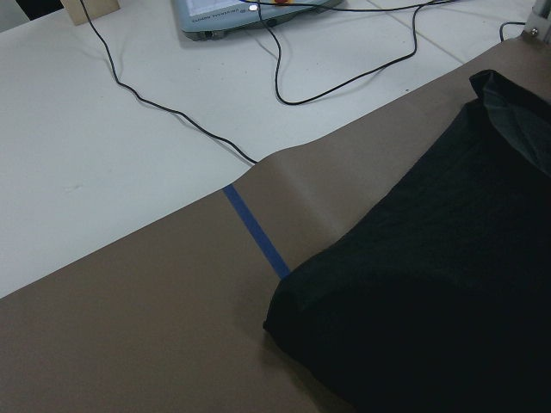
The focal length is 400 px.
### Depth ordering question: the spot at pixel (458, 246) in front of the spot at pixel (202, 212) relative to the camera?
Yep

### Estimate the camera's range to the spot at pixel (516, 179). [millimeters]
331 mm

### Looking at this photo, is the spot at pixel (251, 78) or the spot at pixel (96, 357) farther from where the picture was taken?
The spot at pixel (251, 78)

